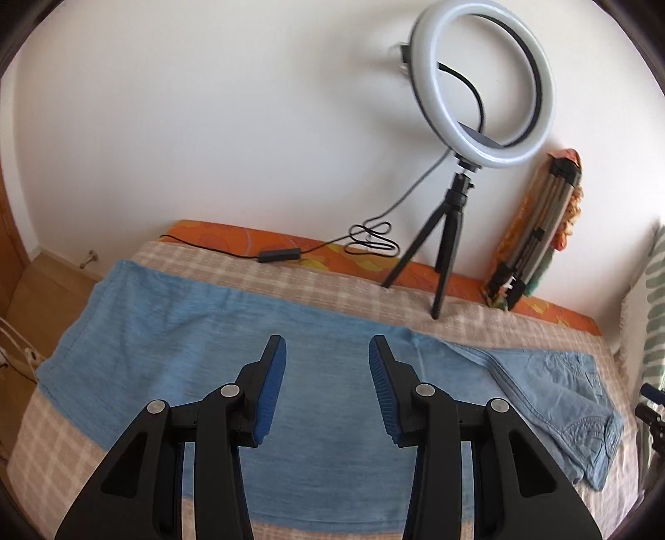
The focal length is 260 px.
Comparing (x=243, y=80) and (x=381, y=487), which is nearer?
(x=381, y=487)

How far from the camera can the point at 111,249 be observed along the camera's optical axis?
1.727 feet

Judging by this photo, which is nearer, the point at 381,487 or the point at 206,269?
the point at 381,487

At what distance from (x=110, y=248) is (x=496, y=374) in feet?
2.94

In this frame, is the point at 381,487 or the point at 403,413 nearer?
the point at 403,413

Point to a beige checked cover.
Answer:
(62, 440)

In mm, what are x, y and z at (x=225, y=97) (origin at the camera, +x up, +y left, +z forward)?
(252, 145, 273)

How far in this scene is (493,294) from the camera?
1.148 feet

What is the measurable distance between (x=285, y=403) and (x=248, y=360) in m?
0.06

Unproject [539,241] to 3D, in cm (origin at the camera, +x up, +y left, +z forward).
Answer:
(5.0, -30.4, 27.0)

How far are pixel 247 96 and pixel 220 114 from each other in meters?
0.05

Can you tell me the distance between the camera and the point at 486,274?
38.4cm

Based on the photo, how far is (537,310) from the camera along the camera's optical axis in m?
0.38

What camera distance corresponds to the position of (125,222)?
455mm

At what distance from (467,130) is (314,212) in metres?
0.25

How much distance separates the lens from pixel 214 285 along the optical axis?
0.30 m

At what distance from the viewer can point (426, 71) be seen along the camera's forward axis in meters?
0.16

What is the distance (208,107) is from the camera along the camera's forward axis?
28.4 centimetres
